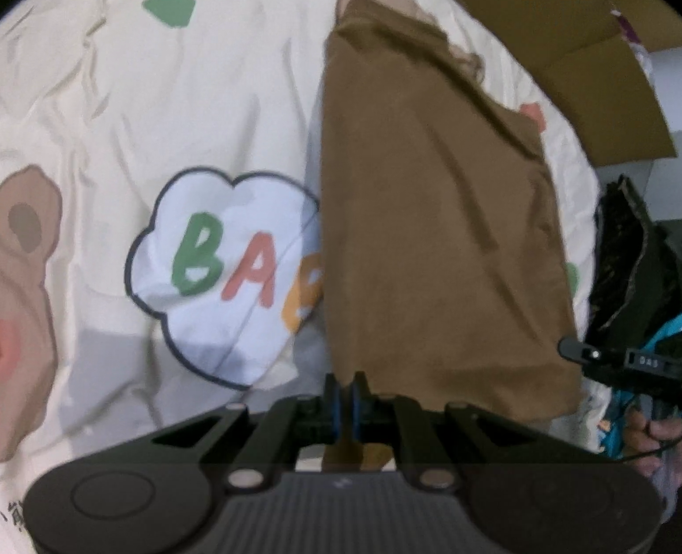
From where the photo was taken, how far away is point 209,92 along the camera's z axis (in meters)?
0.182

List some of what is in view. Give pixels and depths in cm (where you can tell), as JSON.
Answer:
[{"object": "cardboard box", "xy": [600, 73]}, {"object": "cream quilt", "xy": [177, 104], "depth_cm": 17.2}, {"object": "brown garment", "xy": [438, 240], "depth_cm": 23.9}]

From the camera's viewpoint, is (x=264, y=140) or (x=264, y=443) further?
(x=264, y=140)

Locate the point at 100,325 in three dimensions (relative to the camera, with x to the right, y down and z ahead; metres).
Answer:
(-0.133, 0.023, 0.141)

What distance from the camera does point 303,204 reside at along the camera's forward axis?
21.1 cm

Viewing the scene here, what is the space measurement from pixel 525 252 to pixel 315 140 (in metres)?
0.241

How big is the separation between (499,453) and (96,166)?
0.233 m

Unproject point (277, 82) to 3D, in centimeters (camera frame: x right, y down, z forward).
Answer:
(-4.6, -14.6, 20.6)

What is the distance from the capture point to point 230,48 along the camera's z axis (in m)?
0.189

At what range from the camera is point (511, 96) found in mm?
341

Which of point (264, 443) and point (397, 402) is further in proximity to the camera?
point (397, 402)

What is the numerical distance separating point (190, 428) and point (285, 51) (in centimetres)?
26.0

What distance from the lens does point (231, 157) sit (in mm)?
189

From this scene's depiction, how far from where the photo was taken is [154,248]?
0.163m

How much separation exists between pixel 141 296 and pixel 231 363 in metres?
0.066

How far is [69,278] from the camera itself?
135 millimetres

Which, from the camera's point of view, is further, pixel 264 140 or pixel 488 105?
pixel 488 105

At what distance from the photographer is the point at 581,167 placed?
45.2cm
